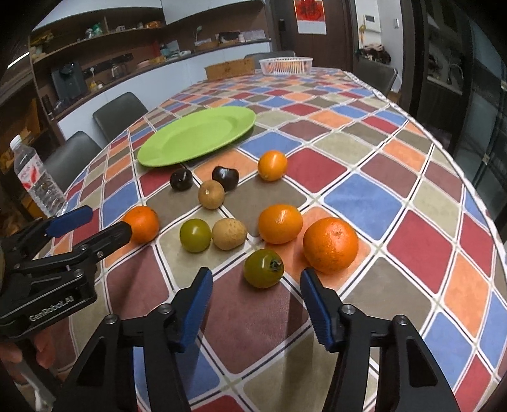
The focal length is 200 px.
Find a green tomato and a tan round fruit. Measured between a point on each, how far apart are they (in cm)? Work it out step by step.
Green tomato: pixel (194, 232), depth ≈ 15.2 cm
Tan round fruit: pixel (212, 193), depth ≈ 17.8 cm
Offset in the image plane ≈ 3.5 cm
Depth offset = 17.8 - 15.2 = 2.6 cm
Straight-line distance = √(offset in the image plane² + depth offset²) = √(3.5² + 2.6²) = 4.4 cm
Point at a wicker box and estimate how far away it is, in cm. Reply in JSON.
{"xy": [243, 66], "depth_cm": 76.9}
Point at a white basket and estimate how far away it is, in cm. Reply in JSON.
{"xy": [277, 65], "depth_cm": 68.0}
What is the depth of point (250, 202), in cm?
19.3
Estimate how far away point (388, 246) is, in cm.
13.8
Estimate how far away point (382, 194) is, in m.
0.176
